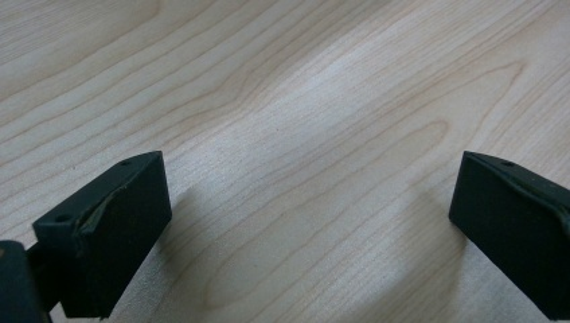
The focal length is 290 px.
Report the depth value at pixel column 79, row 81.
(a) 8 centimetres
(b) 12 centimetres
(a)
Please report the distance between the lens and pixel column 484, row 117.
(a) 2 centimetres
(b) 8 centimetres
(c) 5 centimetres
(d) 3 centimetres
(b)
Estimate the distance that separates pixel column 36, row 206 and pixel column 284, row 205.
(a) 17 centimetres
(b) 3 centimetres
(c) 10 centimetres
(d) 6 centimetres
(d)
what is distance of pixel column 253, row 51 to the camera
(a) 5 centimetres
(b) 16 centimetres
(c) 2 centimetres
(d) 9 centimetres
(d)
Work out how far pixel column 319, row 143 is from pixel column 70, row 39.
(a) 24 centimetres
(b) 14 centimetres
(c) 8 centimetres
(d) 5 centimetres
(c)
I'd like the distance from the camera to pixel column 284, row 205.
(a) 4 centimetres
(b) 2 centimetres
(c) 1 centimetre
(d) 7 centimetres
(d)
